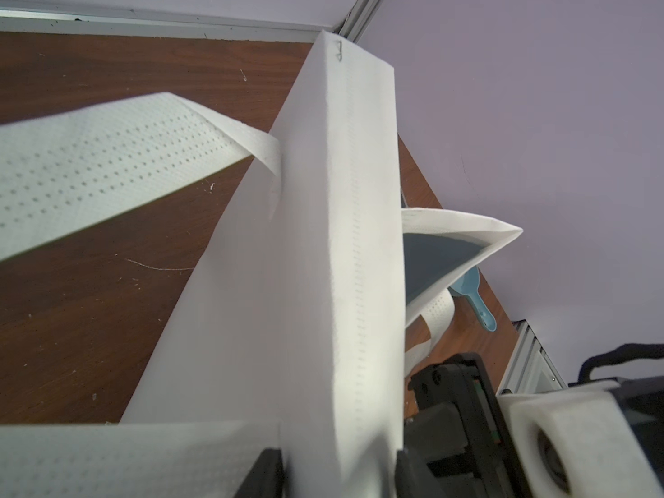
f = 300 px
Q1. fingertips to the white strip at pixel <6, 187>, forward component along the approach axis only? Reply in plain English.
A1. Estimated 1.2 centimetres.

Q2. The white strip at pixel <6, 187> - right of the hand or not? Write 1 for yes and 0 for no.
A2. 0

